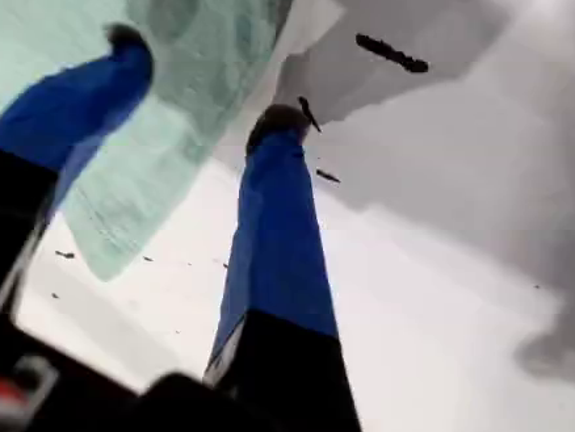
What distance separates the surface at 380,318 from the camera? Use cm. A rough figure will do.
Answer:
The surface at 380,318 sits about 20 cm away.
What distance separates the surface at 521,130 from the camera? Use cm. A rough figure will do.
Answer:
The surface at 521,130 sits about 14 cm away.
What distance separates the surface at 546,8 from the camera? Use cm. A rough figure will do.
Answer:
The surface at 546,8 sits about 13 cm away.
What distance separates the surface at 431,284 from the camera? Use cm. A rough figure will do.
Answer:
The surface at 431,284 sits about 18 cm away.
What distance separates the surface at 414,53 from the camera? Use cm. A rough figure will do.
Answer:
The surface at 414,53 sits about 14 cm away.
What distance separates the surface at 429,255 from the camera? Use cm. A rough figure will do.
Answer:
The surface at 429,255 sits about 17 cm away.
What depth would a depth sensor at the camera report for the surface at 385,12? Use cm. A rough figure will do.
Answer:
Approximately 14 cm.
